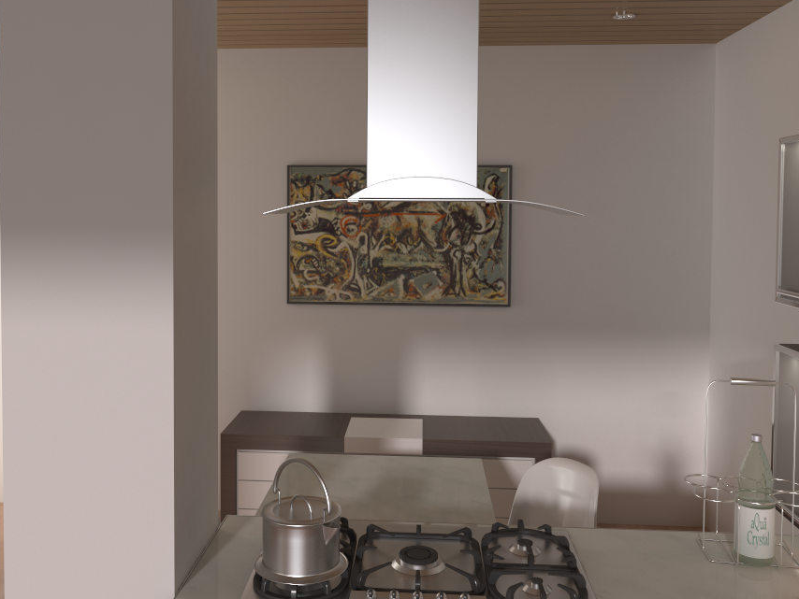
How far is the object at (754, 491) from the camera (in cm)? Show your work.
Edges: (756, 433), (752, 565)
Real span ≈ 33.0 cm
Span in the image = √((756 − 752)² + (565 − 433)²) = 132 px
Focal length ≈ 830 px
Distance = focal length × real span ÷ span in the image = 830 × 33.0 ÷ 132 = 207.5 cm
